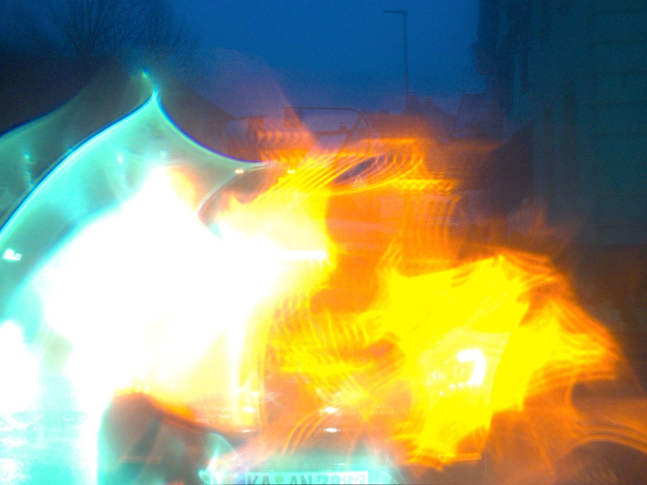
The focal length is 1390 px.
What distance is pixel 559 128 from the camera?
22740mm

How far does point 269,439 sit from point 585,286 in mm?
14932

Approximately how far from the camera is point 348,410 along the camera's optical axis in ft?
17.1

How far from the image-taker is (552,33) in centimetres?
2244

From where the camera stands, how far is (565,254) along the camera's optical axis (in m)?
20.4

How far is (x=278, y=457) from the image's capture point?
5.11 metres

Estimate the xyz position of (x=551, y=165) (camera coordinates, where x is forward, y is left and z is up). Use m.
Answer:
(23.41, -3.85, 1.30)

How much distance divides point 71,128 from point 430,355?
4226 cm

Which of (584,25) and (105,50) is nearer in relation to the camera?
(584,25)

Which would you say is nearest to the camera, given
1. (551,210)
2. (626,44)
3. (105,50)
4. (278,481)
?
(278,481)

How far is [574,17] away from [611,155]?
3.76 meters

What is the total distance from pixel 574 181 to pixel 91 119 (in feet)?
99.9

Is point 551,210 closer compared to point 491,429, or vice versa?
point 491,429

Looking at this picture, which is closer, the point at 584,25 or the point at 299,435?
the point at 299,435

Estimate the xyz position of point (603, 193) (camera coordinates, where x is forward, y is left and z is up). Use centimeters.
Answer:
(1786, -360, 62)

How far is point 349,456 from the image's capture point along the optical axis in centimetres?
512

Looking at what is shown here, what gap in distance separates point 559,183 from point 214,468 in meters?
18.2

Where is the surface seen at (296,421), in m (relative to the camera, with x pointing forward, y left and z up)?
(5.19, 0.10, -0.67)

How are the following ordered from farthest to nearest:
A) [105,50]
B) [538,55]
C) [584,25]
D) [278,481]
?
[105,50] → [538,55] → [584,25] → [278,481]

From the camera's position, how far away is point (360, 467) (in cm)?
510

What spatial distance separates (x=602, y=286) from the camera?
18009mm

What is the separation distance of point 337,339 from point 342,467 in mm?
472

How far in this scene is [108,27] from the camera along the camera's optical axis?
4810cm
